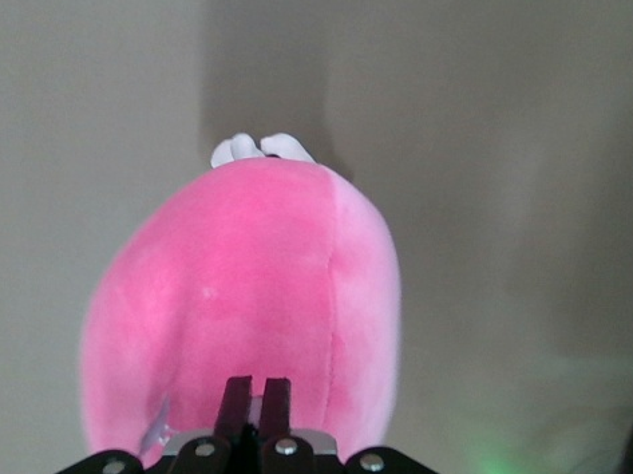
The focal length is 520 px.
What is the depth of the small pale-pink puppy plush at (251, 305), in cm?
18.4
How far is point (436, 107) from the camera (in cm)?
53.0
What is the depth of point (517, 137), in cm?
55.3
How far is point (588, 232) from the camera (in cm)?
60.8
